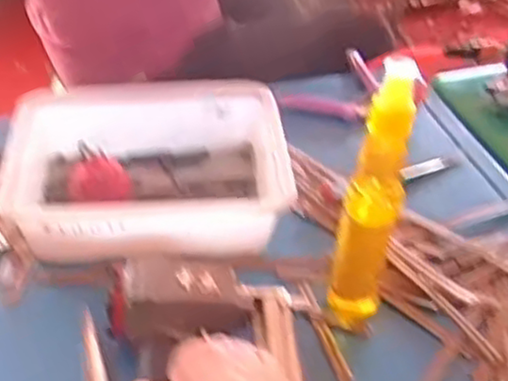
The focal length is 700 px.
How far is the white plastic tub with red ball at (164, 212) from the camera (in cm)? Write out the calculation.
Opposite edges: (0, 187), (294, 173)
Actual size: about 29.9 cm
Apparent size = sqrt((294 - 0)^2 + (187 - 173)^2) = 294 px
Depth = focal length * actual size / apparent size = 700 * 29.9 / 294 = 71.2 cm
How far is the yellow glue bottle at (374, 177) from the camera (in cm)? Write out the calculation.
Opposite edges: (410, 60), (341, 327)
Actual size: about 21.1 cm
Apparent size = sqrt((410 - 341)^2 + (327 - 60)^2) = 276 px
Depth = focal length * actual size / apparent size = 700 * 21.1 / 276 = 53.5 cm
